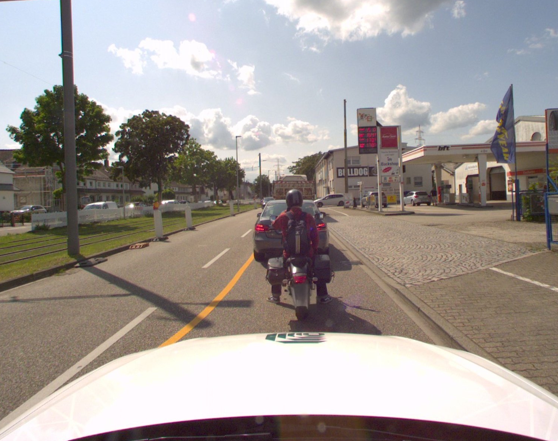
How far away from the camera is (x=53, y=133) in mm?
23723

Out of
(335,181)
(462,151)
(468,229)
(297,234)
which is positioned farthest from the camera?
(335,181)

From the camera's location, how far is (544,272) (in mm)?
6054

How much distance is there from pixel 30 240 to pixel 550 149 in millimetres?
20273

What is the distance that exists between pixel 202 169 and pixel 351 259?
52.1 meters

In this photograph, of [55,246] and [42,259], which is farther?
[55,246]

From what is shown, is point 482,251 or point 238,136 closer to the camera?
point 482,251

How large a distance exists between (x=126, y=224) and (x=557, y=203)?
25421mm

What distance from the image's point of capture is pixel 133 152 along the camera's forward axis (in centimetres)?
3912

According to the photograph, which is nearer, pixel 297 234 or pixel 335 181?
pixel 297 234

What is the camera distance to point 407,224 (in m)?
16.2

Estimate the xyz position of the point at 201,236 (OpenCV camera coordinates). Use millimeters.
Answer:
(-3197, 625, 15156)

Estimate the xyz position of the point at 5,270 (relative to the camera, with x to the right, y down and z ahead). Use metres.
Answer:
(-6.35, 1.13, 8.69)

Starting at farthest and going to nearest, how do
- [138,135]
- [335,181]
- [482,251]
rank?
[335,181]
[138,135]
[482,251]

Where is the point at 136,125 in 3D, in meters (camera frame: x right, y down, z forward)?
(-15.66, -10.39, 39.53)

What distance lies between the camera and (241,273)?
7.46 meters

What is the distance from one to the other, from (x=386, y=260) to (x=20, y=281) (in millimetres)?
7793

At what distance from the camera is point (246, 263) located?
8.55 metres

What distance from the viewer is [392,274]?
675 centimetres

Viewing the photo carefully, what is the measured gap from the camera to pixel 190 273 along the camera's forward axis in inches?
298

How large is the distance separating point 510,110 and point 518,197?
12.8ft

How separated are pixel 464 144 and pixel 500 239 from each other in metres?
20.3

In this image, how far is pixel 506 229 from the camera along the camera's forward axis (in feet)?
41.2
